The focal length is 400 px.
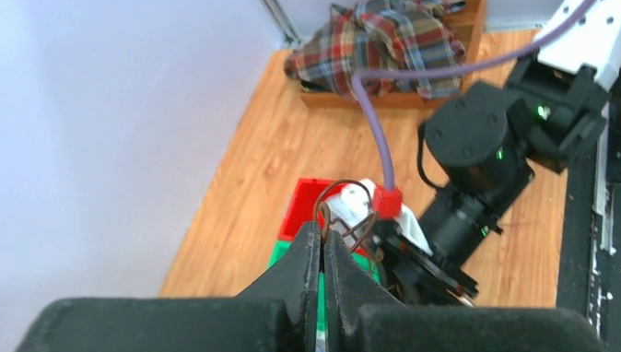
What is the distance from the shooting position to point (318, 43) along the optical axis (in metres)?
0.774

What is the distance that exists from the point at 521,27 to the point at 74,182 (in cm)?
90.9

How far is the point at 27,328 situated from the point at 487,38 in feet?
3.188

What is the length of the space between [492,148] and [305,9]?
34.21 inches

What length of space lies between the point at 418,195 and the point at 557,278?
24.2 centimetres

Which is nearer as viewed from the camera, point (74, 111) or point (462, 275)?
point (462, 275)

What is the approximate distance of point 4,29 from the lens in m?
0.576

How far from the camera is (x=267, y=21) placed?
3.448ft

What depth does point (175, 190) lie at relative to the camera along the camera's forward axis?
847mm

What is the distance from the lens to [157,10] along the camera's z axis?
775 mm

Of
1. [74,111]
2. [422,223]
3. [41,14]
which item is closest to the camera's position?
[422,223]

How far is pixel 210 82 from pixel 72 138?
328 mm

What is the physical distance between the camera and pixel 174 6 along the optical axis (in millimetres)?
809

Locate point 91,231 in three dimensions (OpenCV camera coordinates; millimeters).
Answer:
(-382, 98, 701)

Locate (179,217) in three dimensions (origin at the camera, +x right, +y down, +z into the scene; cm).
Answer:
(-28.0, 8.8, 85.8)

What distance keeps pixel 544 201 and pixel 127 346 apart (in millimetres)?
670

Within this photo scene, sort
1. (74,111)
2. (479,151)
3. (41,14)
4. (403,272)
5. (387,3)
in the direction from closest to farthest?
(479,151), (403,272), (41,14), (74,111), (387,3)

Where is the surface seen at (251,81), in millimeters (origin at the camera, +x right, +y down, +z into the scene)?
(-147, -238, 1018)

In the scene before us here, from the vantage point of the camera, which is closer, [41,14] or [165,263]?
[41,14]

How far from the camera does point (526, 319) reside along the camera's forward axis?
0.033m

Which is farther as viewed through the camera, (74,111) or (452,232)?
(74,111)

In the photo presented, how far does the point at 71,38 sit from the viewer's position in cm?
65.0

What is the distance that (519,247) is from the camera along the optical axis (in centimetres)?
57.0
